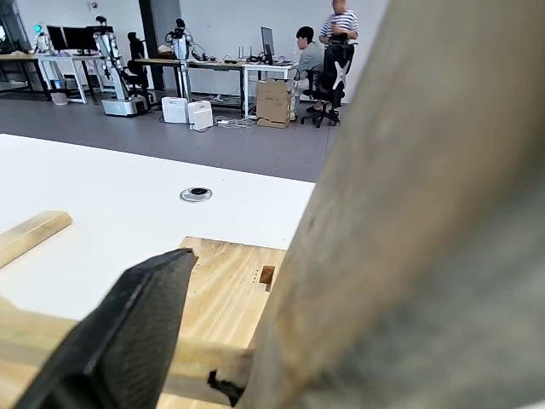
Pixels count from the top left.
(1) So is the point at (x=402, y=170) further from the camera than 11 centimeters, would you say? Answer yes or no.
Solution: No.
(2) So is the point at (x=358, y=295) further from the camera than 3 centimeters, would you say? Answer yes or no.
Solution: Yes.
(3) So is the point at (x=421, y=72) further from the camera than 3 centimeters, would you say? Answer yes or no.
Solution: Yes.
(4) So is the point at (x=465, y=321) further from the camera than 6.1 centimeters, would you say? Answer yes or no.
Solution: No.
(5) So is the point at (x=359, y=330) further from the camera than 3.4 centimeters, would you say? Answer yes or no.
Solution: Yes.
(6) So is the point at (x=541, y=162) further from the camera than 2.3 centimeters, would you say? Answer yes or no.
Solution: Yes.
